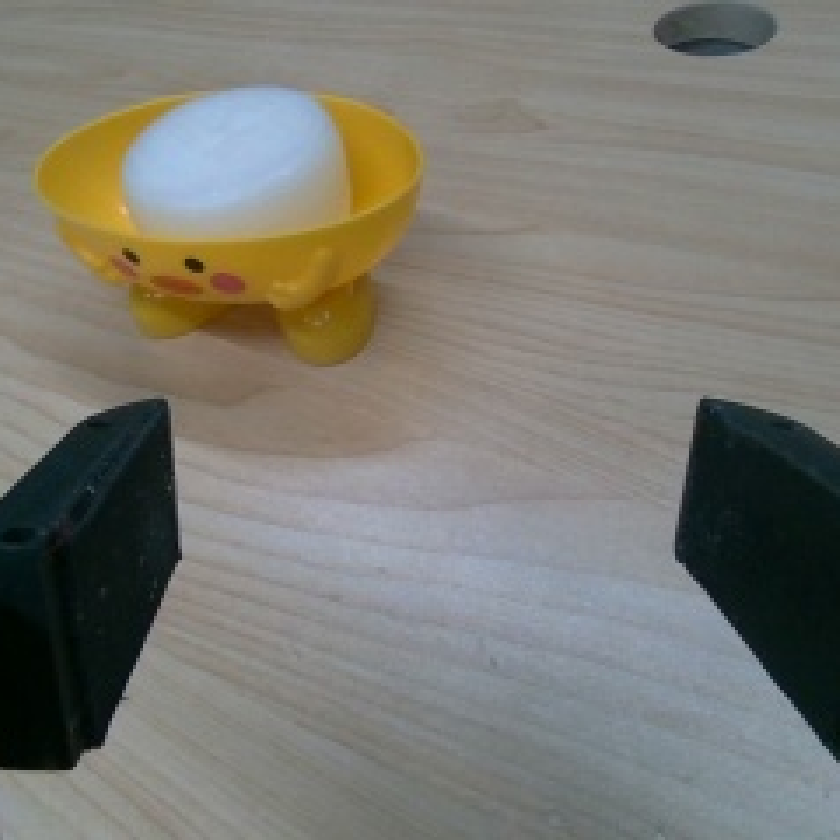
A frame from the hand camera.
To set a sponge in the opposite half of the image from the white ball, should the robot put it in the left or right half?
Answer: right
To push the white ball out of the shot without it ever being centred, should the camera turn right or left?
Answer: right
